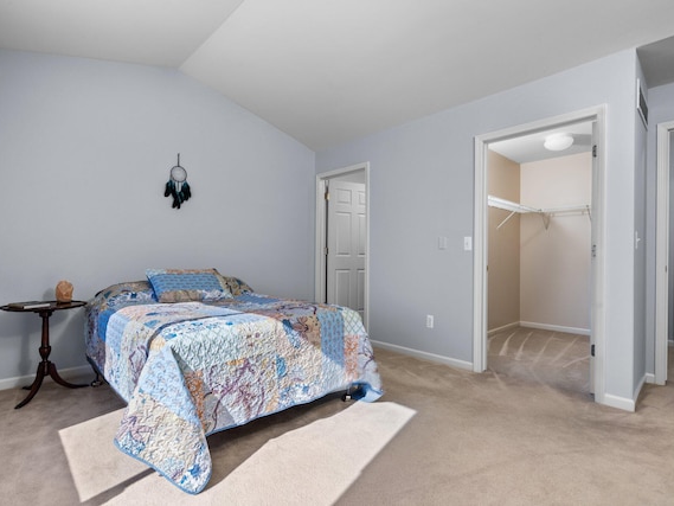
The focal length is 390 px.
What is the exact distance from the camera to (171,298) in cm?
302

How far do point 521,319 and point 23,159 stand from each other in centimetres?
565

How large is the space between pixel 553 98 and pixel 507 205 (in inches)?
77.8

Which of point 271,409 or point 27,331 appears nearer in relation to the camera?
point 271,409

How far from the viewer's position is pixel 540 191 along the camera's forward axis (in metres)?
5.12

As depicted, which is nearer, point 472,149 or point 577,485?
point 577,485

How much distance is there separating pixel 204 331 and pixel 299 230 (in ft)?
9.10

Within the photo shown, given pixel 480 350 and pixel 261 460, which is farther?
pixel 480 350

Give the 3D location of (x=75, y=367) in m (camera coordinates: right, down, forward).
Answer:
(-2.16, 0.95, 3.21)

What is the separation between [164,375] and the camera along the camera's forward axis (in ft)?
5.68

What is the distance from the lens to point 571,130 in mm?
3736

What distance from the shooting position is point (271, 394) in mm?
2124

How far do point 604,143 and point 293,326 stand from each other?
2.33m

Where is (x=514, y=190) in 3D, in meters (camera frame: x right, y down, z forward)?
(2.37, -0.84, 5.21)

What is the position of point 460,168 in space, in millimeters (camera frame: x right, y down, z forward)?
(1066, -728, 3380)

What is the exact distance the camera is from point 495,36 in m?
2.57

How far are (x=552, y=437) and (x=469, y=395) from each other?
66 centimetres

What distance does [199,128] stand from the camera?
3.88 m

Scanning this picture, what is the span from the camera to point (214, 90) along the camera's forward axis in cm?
397

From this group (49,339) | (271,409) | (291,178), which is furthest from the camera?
(291,178)

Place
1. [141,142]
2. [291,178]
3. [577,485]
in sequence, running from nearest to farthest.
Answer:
[577,485], [141,142], [291,178]

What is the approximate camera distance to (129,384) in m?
2.05

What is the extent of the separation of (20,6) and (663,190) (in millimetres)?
4659
